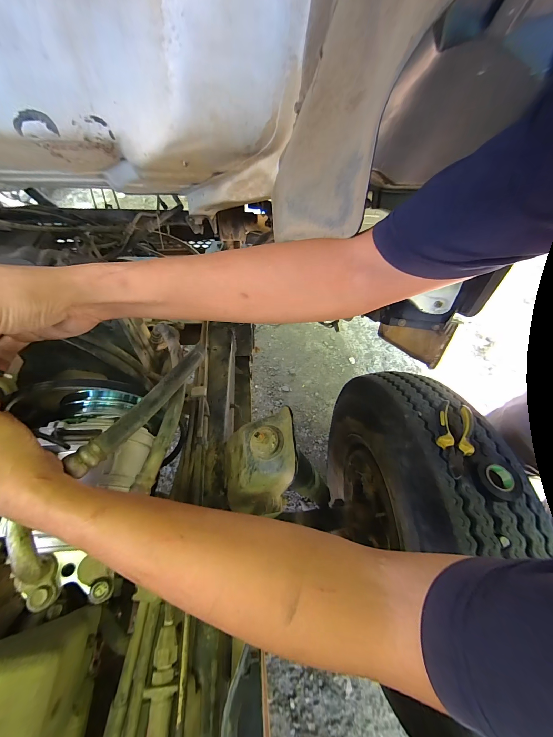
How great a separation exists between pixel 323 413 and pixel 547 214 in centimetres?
119.2

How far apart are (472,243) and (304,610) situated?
0.279 m

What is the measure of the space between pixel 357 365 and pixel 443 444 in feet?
3.476

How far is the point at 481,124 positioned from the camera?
0.403 m

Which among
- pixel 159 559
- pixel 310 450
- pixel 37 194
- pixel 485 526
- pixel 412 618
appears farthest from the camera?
pixel 310 450

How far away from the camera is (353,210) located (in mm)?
258

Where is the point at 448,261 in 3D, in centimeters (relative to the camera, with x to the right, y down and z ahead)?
(13.9, -8.6, 21.7)

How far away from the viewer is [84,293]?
0.236 meters

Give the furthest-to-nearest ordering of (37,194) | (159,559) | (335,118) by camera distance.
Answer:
(37,194) > (335,118) > (159,559)

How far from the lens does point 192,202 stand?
2.103 feet

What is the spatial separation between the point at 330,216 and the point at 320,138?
7.2cm

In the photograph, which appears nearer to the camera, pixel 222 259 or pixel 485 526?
pixel 222 259

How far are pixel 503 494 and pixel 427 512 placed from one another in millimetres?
110

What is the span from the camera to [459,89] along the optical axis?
1.208 feet

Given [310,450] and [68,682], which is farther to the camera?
[310,450]

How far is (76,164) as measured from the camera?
53.3 cm

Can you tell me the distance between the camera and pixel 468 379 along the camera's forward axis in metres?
1.470

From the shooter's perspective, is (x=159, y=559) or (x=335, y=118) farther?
(x=335, y=118)

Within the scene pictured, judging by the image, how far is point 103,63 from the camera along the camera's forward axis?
0.377 meters

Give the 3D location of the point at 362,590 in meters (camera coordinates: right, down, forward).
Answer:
(0.058, 0.148, 0.180)

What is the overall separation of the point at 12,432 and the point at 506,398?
1787mm

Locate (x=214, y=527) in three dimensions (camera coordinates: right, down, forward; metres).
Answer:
(-0.048, 0.123, 0.207)

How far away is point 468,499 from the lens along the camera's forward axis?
41.7 cm
